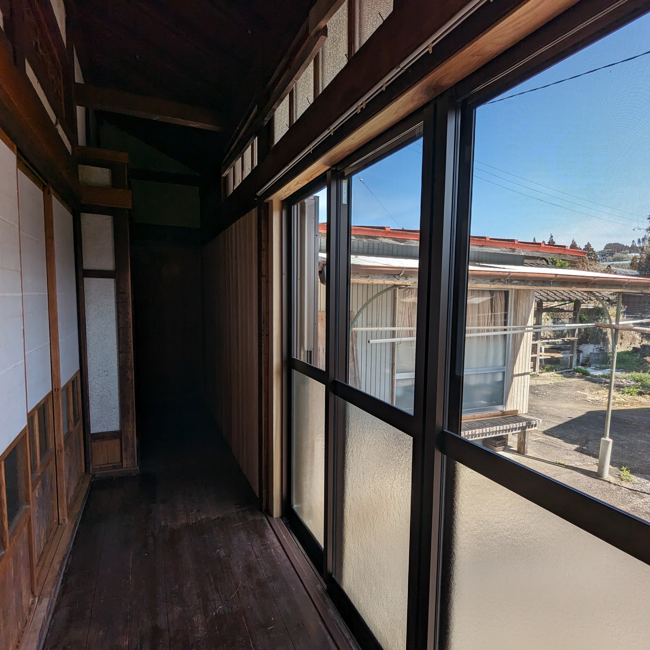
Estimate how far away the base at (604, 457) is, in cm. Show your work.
Edges: (607, 437), (602, 477)
Actual size: about 42.0 cm
Size in the image = sqrt((607 - 602)^2 + (477 - 437)^2) = 40 px
Focal length: about 420 px
Distance from the camera = focal length * actual size / size in the image = 420 * 42.0 / 40 = 441.0 cm
